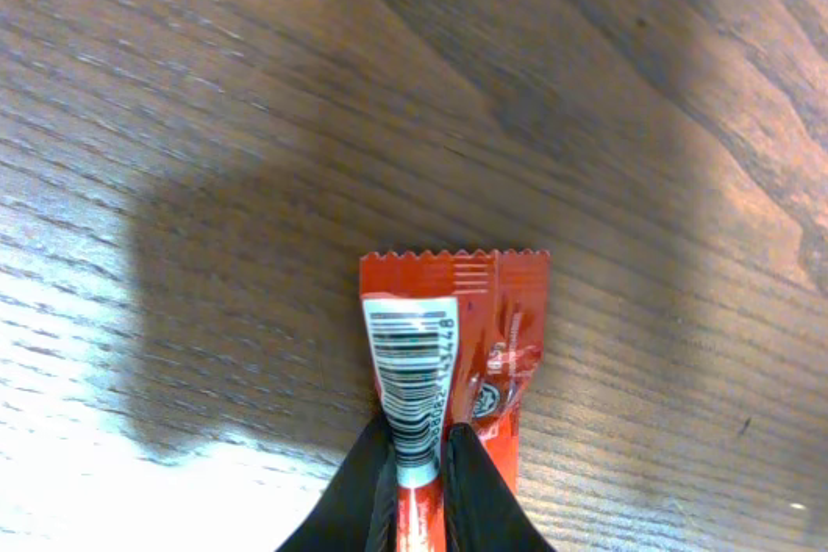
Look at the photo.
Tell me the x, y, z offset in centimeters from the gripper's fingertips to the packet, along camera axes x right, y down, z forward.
(0.6, -2.8, -1.3)

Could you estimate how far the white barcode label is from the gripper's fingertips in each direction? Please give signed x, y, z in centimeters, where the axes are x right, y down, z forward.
(-0.1, -2.5, -1.5)

